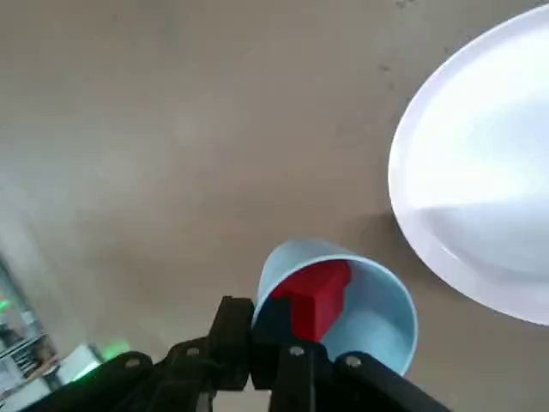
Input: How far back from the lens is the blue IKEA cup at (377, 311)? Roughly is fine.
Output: roughly 0.17 metres
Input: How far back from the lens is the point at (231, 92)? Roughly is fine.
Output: roughly 0.31 metres
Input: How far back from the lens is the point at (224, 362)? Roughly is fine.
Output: roughly 0.11 metres
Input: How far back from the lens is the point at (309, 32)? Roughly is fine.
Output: roughly 0.25 metres
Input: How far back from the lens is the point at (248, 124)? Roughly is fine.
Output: roughly 0.32 metres
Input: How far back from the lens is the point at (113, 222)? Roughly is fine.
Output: roughly 0.60 metres
